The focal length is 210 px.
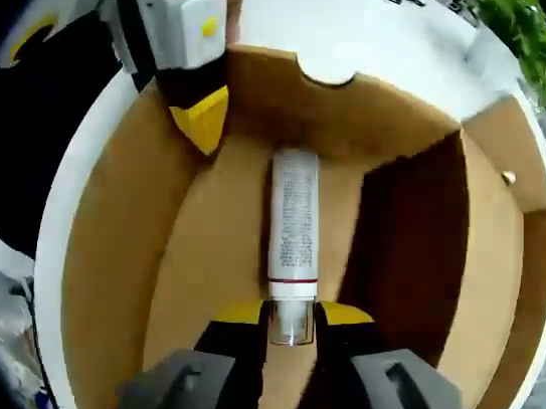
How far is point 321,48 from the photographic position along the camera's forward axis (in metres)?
0.208

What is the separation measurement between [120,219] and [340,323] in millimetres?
118

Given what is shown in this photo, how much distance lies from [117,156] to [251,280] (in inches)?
4.42

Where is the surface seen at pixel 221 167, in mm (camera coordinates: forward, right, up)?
(159, -40, 29)

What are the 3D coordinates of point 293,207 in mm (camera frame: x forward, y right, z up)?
(121, 12, -2)

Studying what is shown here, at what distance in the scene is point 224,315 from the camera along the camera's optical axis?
0.290ft

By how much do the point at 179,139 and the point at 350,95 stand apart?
0.099 meters

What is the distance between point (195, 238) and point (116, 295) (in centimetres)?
7.2

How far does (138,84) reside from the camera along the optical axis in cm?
8.9

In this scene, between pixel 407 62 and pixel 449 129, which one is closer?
pixel 449 129

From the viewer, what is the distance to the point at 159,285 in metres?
0.136

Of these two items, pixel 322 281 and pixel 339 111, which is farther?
pixel 322 281

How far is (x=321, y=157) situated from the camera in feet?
0.487

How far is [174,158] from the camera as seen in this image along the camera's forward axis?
12.0 cm

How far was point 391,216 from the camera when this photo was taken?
0.130 m

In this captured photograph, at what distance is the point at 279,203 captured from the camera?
123mm

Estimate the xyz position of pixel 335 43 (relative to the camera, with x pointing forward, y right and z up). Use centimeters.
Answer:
(21.3, 8.0, 21.6)

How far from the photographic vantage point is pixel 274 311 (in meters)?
0.107

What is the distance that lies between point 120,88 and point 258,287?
0.993 ft

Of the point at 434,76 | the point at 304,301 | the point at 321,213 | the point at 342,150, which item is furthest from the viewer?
the point at 434,76

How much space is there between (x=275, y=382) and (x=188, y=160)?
0.174 meters

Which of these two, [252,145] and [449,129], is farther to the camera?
[252,145]

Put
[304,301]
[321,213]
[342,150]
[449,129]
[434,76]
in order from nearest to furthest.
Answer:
[449,129] → [304,301] → [342,150] → [321,213] → [434,76]
